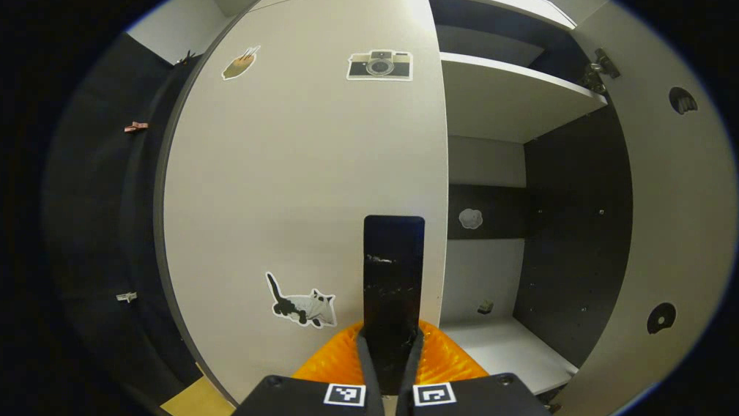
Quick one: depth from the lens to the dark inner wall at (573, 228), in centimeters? approx. 26.8 cm
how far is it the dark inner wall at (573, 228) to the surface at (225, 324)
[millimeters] approx. 481 mm
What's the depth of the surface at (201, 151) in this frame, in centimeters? approx. 16.8 cm
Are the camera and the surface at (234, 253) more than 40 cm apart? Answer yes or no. no
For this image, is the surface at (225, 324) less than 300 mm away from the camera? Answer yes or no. yes
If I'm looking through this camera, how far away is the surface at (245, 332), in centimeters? approx. 16.1 cm
